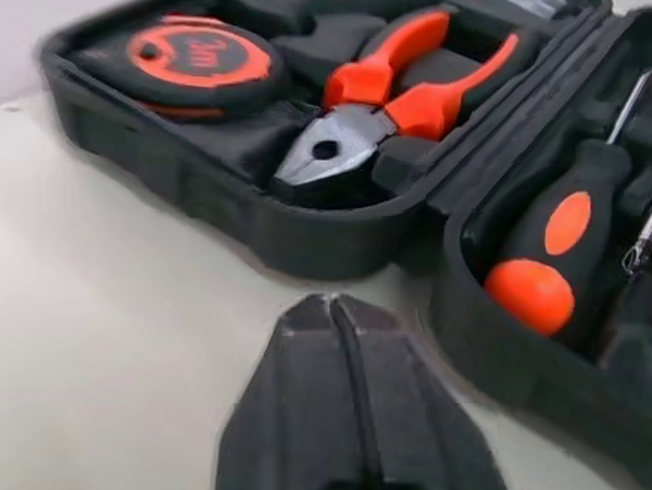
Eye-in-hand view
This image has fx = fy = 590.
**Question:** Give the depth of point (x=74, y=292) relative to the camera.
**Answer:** about 5.8 inches

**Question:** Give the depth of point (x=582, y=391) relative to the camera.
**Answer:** about 4.7 inches

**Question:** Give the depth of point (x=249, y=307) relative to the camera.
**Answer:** about 6.0 inches

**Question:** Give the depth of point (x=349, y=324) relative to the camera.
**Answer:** about 3.0 inches

